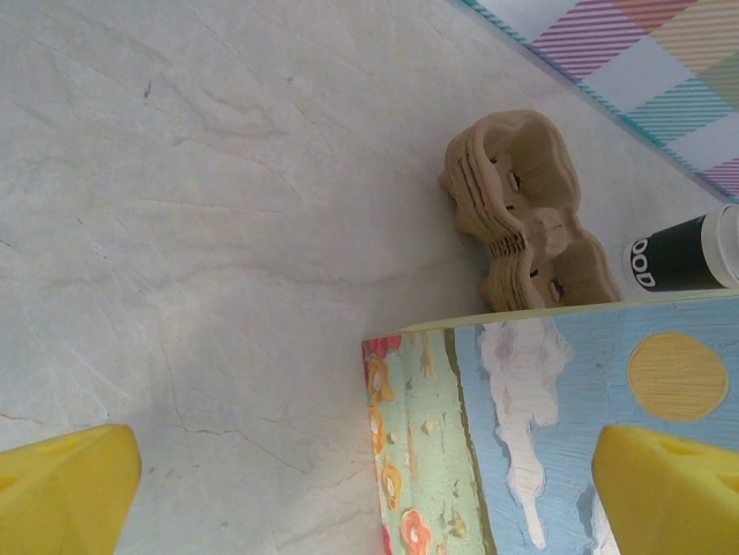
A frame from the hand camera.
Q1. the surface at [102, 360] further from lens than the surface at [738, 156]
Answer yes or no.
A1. No

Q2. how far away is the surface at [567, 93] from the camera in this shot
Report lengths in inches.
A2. Approximately 21.7 inches

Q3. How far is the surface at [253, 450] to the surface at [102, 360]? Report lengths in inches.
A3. Approximately 4.6 inches

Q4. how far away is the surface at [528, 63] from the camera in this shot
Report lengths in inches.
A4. Approximately 20.7 inches

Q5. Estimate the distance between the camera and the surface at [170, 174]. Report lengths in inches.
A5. Approximately 12.8 inches

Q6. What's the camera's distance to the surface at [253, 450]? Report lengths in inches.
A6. Approximately 12.5 inches

